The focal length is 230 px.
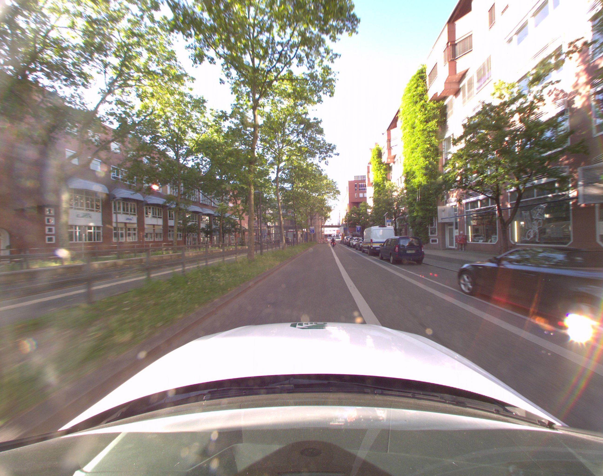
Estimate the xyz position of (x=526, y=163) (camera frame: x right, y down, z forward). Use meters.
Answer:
(9.49, -3.10, 9.69)

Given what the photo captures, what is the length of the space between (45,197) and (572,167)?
42.1 metres

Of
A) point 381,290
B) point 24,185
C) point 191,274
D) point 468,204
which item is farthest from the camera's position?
point 24,185

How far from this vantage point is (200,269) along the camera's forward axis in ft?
26.1

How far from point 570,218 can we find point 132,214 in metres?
47.6

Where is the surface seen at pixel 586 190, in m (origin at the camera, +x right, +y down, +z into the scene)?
(12.27, -2.01, 9.87)

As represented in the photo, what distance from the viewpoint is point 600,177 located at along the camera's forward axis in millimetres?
9571

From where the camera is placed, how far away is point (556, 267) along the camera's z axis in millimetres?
3847

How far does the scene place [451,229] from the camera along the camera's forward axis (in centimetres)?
2325

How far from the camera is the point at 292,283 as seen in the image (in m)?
7.50

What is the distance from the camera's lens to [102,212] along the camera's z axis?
99.1 ft

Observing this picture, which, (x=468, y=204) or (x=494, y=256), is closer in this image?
(x=494, y=256)

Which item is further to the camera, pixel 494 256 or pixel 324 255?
pixel 324 255

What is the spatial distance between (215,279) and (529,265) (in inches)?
303

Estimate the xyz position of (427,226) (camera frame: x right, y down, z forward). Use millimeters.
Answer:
(13457, -1102, 24880)

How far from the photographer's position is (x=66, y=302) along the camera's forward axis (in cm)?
438

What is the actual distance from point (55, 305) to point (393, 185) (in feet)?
116

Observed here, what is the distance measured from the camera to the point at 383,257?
16.7m

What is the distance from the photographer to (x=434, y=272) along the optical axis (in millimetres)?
9481

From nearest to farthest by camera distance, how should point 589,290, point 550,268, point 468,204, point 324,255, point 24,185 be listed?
point 589,290 → point 550,268 → point 324,255 → point 468,204 → point 24,185

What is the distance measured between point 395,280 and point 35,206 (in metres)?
33.7

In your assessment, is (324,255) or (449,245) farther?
(449,245)

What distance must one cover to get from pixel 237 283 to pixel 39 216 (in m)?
30.8
